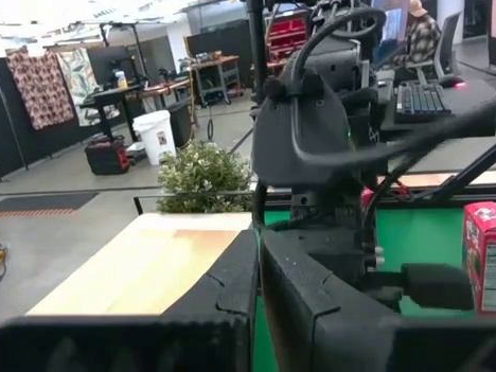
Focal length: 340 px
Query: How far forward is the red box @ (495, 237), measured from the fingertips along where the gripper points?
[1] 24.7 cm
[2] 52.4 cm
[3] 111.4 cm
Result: [1] 24.7 cm
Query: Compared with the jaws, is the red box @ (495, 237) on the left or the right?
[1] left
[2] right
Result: [2] right
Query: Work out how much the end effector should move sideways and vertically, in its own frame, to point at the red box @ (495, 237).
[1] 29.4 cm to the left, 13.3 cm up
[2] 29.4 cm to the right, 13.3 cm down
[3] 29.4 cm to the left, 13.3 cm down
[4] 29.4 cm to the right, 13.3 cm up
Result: [2] 29.4 cm to the right, 13.3 cm down
